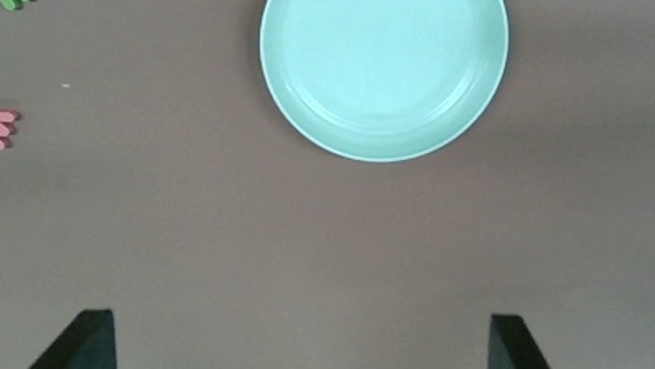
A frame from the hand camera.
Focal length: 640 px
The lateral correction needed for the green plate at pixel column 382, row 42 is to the right.
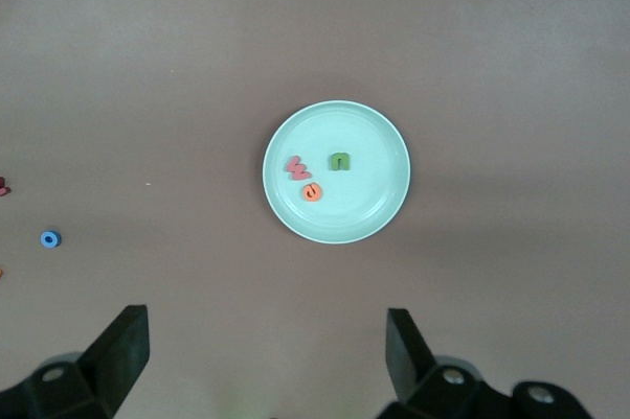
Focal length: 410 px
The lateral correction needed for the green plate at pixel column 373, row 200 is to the right.
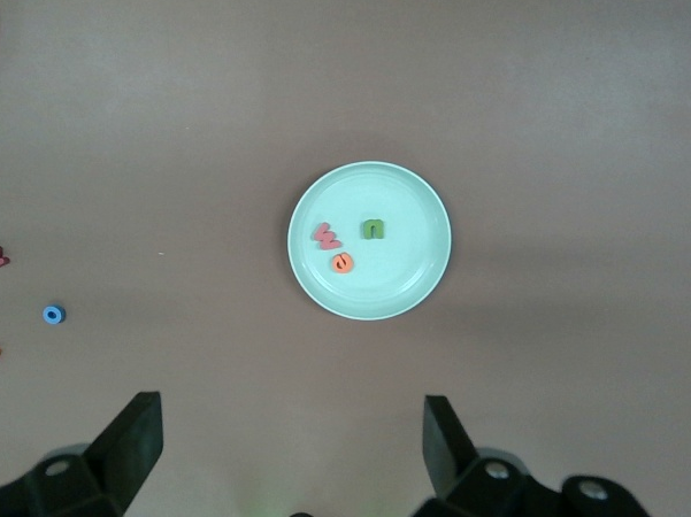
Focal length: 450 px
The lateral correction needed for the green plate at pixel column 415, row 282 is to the right.
